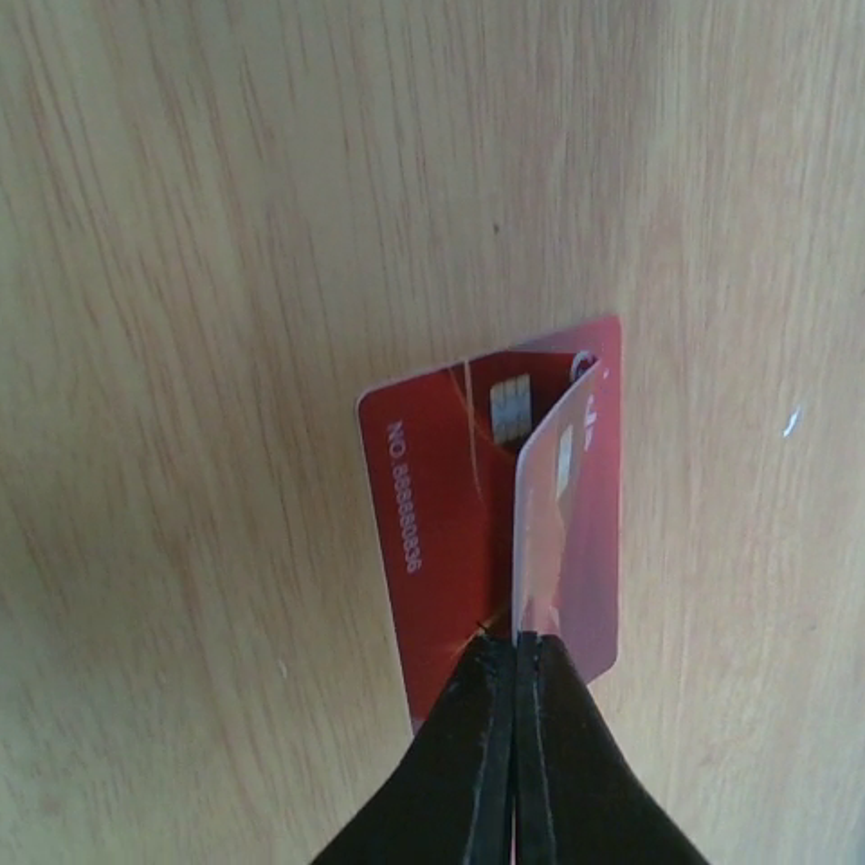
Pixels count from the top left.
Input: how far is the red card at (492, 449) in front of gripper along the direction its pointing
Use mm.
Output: 35 millimeters or so.
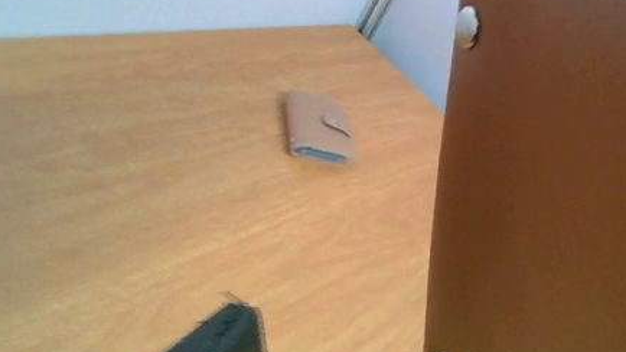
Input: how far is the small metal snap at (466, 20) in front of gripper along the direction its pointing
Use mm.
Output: 17 millimeters or so.
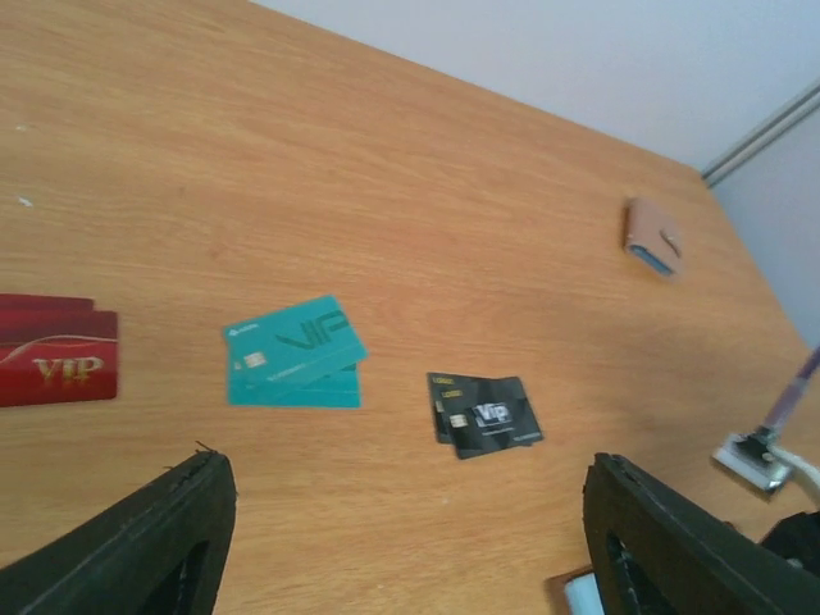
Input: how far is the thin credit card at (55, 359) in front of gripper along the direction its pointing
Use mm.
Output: 147 millimeters or so.
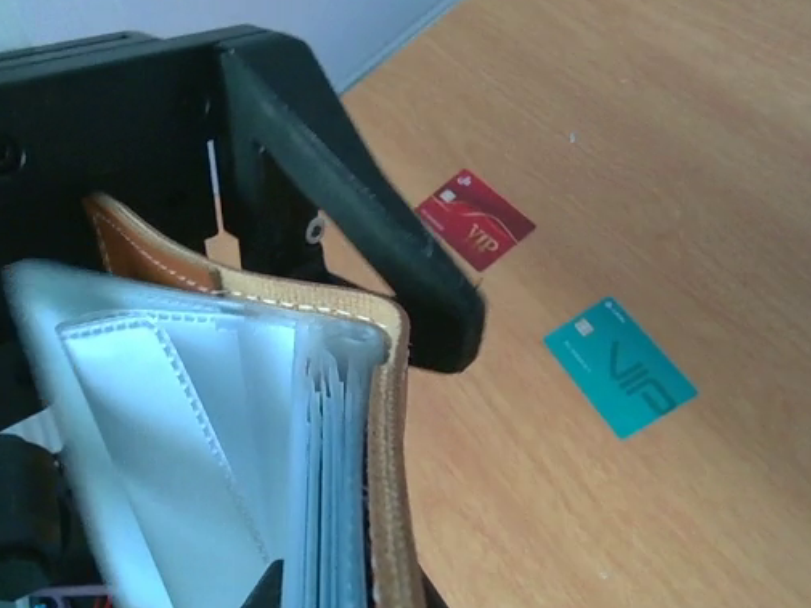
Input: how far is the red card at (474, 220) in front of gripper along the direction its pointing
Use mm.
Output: 408 millimeters or so.
